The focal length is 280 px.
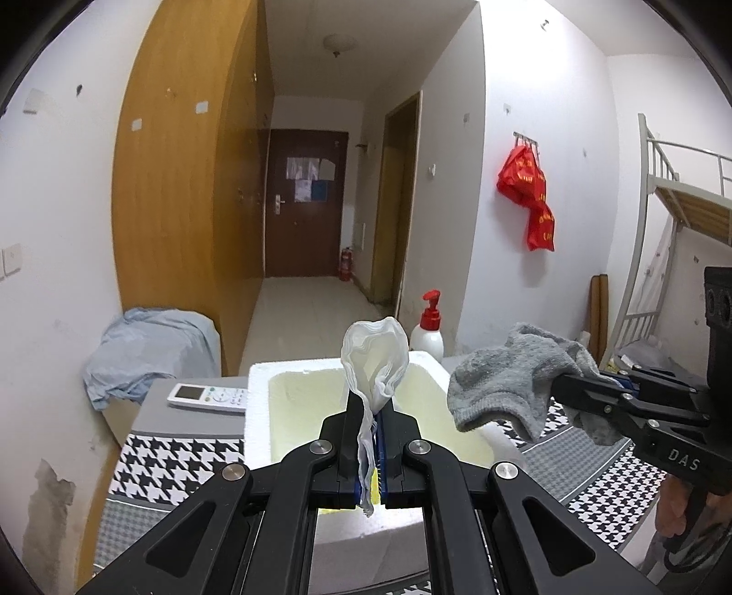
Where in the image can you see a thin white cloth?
(375,357)

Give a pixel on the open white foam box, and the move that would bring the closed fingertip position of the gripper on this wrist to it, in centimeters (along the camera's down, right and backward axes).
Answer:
[261,394], offset (2.5, -8.4, -7.6)

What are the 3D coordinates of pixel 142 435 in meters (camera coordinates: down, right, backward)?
(0.176, -0.342, -0.295)

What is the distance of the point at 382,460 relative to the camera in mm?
79

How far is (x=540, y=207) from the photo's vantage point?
4.114 ft

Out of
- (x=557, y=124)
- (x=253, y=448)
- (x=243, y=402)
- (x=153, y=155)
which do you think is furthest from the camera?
(x=557, y=124)

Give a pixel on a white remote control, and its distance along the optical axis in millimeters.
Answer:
(208, 397), 388 millimeters

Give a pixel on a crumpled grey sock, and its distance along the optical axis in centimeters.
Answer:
(508, 380), 13.0 centimeters

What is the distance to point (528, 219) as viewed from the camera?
53.80 inches

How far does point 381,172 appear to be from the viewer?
8.367 ft

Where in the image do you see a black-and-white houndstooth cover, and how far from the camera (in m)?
(179,458), 0.283 m

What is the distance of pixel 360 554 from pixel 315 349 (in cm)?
199.5

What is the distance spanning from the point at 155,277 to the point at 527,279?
2.079 meters

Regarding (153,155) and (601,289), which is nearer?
(153,155)

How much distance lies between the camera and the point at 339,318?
262.6 centimetres

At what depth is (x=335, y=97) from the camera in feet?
9.535

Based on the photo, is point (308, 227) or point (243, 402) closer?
point (243, 402)

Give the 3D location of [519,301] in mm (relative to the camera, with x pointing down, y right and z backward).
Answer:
(-108, 945, -1584)

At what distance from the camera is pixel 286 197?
3.328 metres

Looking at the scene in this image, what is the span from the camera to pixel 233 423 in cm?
36.7

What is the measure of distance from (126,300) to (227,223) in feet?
2.364

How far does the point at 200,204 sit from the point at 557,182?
199.6cm
